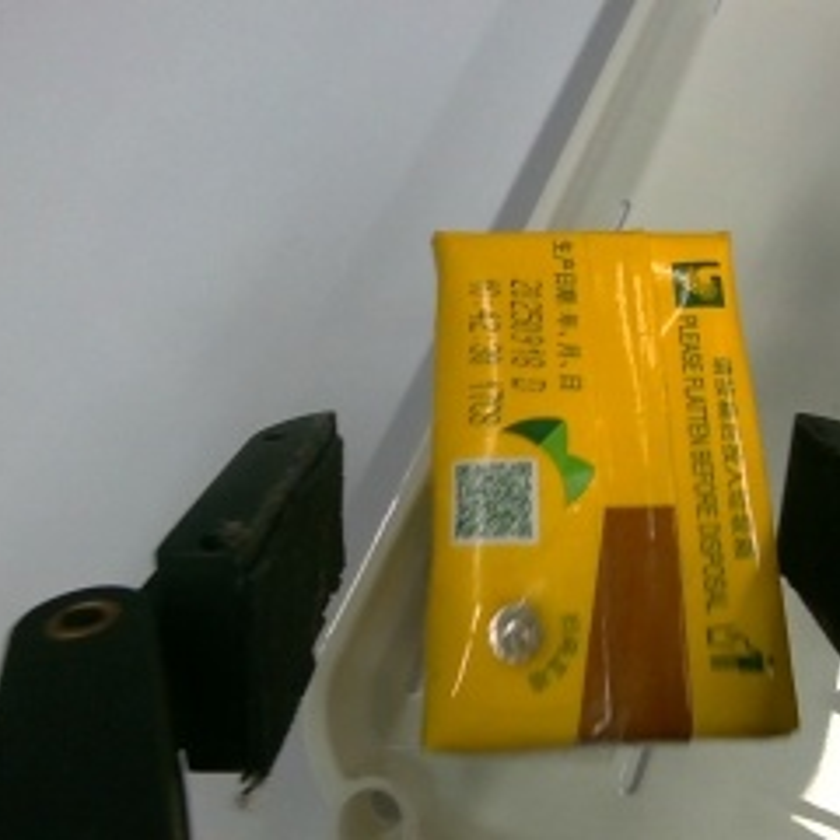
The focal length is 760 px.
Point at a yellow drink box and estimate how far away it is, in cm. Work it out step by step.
Pixel: (607, 617)
Endpoints: (610, 236), (610, 740)
Span in pixels = 740 - 236 = 504 px
Real span: about 7.4 cm
Depth = focal length * real span / span in pixels = 760 * 7.4 / 504 = 11.2 cm
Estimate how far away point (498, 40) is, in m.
0.26
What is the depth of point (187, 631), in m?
0.07
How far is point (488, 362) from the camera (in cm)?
11.3
